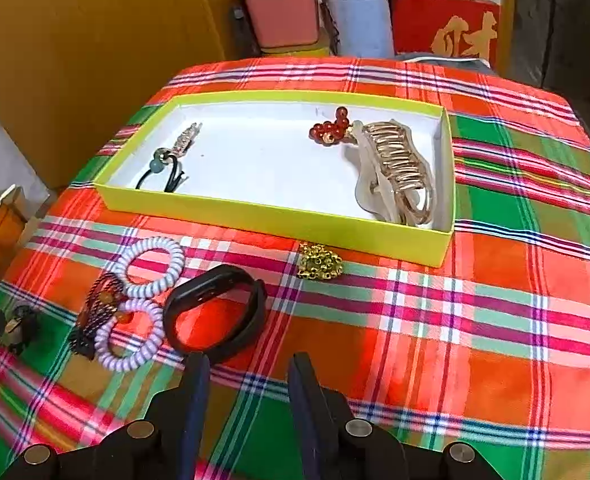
Operator: depth of the spot at pixel column 219, row 94
(Unit: cm) Reply in plain English.
Robot: I'd estimate 33.2 centimetres.
Operator: depth check: the spot at pixel column 206, row 326 beyond the spot at pixel column 397, row 28? Yes or no?
Robot: No.
Operator: Distance from camera: which is greater, the spot at pixel column 321, row 416 or the spot at pixel column 71, row 239? Reply in plain English.
Robot: The spot at pixel column 71, row 239 is the more distant one.
Operator: If I'm looking through this camera, how far away is the spot at pixel column 146, row 344 (cm)? Reply in plain English.
Robot: 18.9 centimetres or so.
Operator: How much is the distance from the spot at pixel column 219, row 94 to the spot at pixel column 71, row 239 (cm)? Reply in plain English.
Robot: Best guess: 20.6 centimetres.
